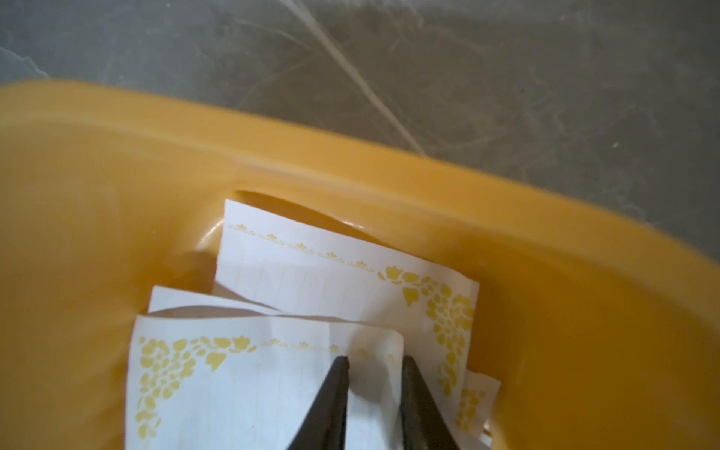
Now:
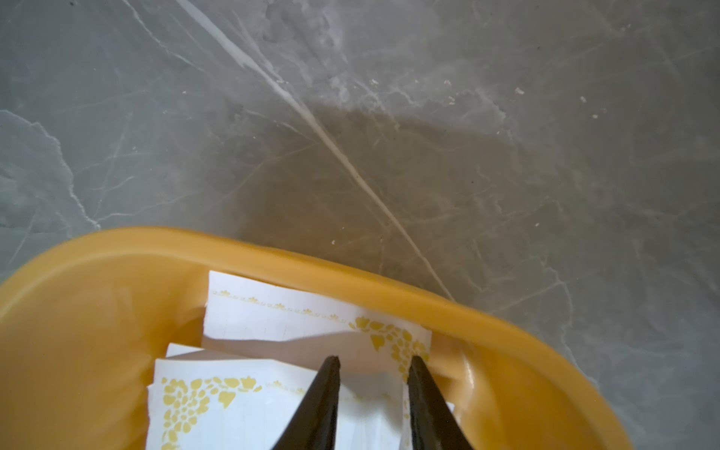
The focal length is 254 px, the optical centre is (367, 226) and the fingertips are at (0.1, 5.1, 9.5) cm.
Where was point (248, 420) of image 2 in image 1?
[239, 384]
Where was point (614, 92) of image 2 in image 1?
out of view
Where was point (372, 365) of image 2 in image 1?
[402, 321]
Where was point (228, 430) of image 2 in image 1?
[217, 395]
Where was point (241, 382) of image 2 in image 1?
[233, 342]
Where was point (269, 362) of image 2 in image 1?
[267, 319]
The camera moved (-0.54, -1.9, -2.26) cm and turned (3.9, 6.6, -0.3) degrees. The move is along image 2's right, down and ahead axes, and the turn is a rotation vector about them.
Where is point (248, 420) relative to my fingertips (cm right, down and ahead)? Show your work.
Same point in image 1: (239, 384)
Lens distortion: small
With the camera's turn undone = (239, 384) rotated by (-3.9, -6.6, 0.3) degrees = (191, 421)
Shift in x = 191 - 248 = -57 px
Pixels from centre = 191 - 367 = -176 px
Depth = (focal length × move right - pixels from centre × move ahead) / shift = (254 × (-0.54) - (-176) × (-2.26)) / (-57) = (-137.16 - 397.76) / (-57) = -534.92 / (-57) = 9.4 cm
Right of the camera ≈ -4.5 cm
Down from the camera ≈ 6.7 cm
From the fingertips = (right, down, depth) - fingertips = (-4.5, 6.7, 9.4) - (0.1, 5.1, 9.5) = (-4.6, 1.6, -0.1) cm
Between the fingers? maybe
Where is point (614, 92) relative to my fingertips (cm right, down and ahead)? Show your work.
Same point in image 1: out of view, so can't triangulate
Depth ≈ 12.1 cm
Right of the camera ≈ 11.8 cm
Down from the camera ≈ -6.0 cm
From the fingertips = (right, down, depth) - fingertips = (11.8, -6.0, 12.1) - (0.1, 5.1, 9.5) = (11.7, -11.1, 2.6) cm
Between the fingers? no
